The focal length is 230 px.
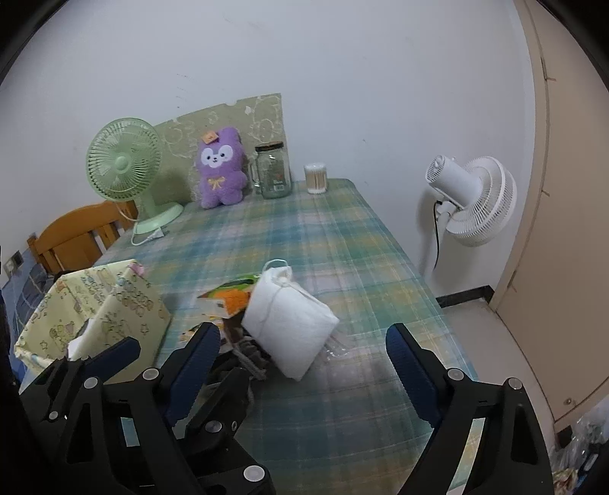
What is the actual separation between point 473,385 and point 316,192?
0.562 metres

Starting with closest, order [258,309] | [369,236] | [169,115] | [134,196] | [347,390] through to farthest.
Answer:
[347,390]
[258,309]
[369,236]
[134,196]
[169,115]

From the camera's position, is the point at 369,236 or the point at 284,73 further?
the point at 284,73

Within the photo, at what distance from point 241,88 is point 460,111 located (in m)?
0.699

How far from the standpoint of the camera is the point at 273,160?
529 millimetres

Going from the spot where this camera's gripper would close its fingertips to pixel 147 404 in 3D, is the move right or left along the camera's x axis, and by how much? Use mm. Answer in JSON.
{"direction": "left", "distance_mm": 49}

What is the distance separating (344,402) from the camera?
0.172m

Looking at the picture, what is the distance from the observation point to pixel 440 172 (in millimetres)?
493

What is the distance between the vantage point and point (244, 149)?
60.6 cm

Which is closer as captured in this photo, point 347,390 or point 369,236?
point 347,390

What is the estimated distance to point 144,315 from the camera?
212 mm

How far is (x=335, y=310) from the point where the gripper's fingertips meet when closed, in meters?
0.137

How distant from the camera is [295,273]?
32.2cm

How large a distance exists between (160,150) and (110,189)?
0.528 feet

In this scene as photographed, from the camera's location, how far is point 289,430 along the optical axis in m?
0.156

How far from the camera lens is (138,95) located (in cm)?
44.6

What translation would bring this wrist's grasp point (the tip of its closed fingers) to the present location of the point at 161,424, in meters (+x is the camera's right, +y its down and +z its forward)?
(-0.041, 0.009, -0.084)

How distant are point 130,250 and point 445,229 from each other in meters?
0.875

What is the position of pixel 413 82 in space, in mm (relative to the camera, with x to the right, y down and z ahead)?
(334, -543, 490)

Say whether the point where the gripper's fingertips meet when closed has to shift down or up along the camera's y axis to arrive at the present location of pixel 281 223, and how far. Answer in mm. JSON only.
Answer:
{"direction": "up", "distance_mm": 113}

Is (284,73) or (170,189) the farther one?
(170,189)

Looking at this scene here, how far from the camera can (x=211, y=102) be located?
51.4cm

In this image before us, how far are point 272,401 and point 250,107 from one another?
668 mm

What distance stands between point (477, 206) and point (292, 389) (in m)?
0.625

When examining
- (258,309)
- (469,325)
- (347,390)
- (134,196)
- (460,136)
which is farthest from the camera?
(469,325)

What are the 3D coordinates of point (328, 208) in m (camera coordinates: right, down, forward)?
(0.055, -0.116, 0.493)

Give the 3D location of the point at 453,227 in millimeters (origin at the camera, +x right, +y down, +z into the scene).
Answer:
(439, -101, 575)
